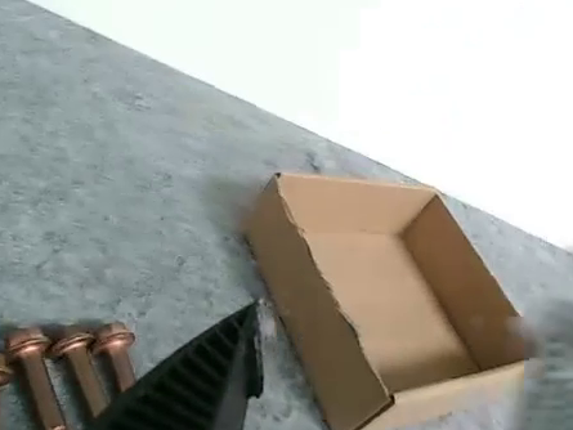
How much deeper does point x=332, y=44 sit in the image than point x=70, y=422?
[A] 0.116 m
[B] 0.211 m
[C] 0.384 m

B

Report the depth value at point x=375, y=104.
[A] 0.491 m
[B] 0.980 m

A

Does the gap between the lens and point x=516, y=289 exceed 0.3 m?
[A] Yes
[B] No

A

